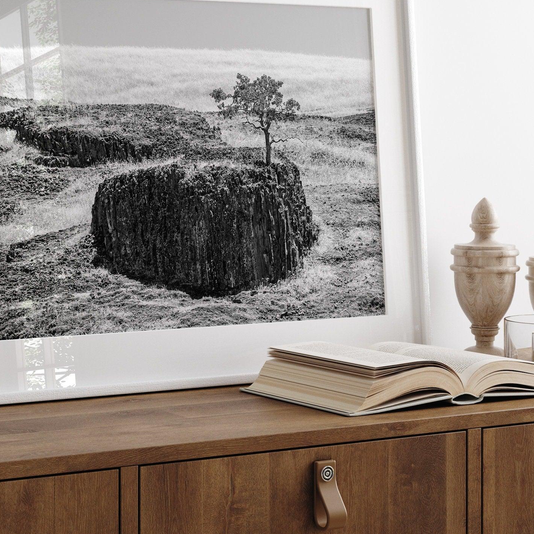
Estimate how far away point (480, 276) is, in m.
1.472
